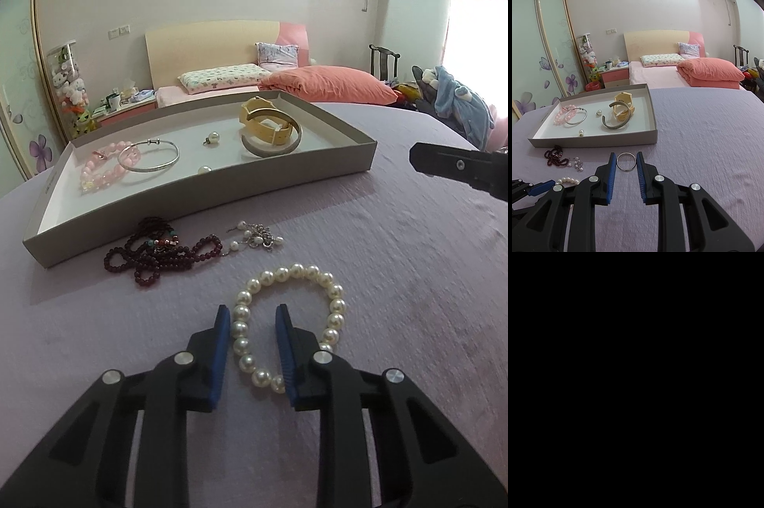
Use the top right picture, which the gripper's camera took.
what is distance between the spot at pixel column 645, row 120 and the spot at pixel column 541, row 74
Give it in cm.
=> roughly 136.5 centimetres
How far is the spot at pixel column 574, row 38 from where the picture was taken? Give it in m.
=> roughly 1.480 metres
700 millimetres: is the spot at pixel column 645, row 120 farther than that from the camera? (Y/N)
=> N
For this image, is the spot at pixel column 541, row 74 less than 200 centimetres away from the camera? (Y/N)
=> Y
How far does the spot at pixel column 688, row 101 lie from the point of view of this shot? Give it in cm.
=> roughly 31.4 centimetres
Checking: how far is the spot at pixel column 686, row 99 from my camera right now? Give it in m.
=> roughly 0.321 metres
